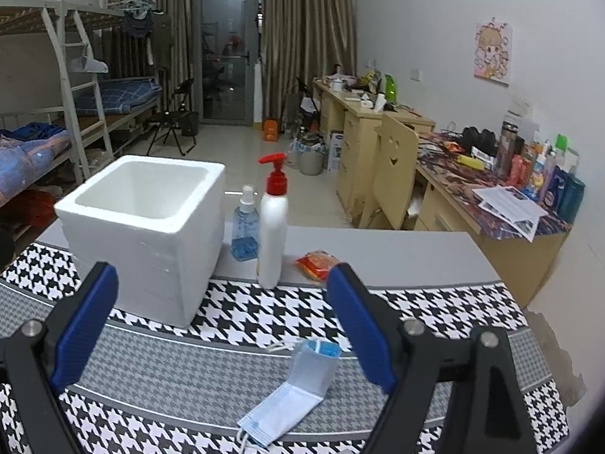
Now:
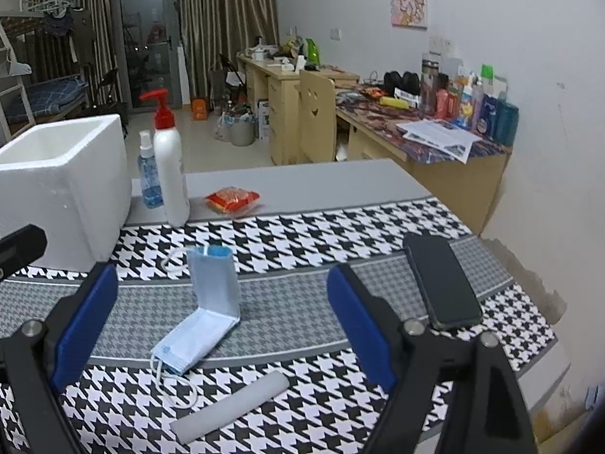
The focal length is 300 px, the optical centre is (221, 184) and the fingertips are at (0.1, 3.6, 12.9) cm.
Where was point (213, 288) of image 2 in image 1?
[310, 374]
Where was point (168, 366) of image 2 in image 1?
[253, 439]
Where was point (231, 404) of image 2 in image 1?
out of view
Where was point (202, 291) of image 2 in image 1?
[297, 374]
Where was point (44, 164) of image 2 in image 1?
[150, 225]
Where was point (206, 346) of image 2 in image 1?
[290, 423]
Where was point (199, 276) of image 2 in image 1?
[301, 364]
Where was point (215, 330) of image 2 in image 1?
[301, 408]
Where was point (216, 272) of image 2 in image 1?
[320, 366]
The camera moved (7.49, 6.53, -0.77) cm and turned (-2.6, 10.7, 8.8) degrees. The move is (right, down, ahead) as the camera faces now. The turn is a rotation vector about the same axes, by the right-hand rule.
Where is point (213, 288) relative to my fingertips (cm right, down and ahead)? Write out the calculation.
Match in image 1: (310, 374)
Lens distortion: too large to triangulate
Depth by eye: about 27.1 cm
Right of the camera: about -0.8 cm
Down from the camera: about 9.8 cm
From the fingertips = (right, down, depth) - fingertips = (-0.8, 9.8, 27.1) - (0.1, 3.6, 12.9) = (-0.9, 6.2, 14.2) cm
Is that point where the fingertips would close? no
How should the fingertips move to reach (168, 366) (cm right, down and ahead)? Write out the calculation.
Match in image 1: (253, 439)
Lens distortion: too large to triangulate
Depth by eye: about 23.6 cm
Right of the camera: about -4.9 cm
Down from the camera: about 16.8 cm
From the fingertips = (right, down, depth) - fingertips = (-4.9, 16.8, 23.6) - (0.1, 3.6, 12.9) = (-5.0, 13.2, 10.7) cm
Is that point where the fingertips would close? no
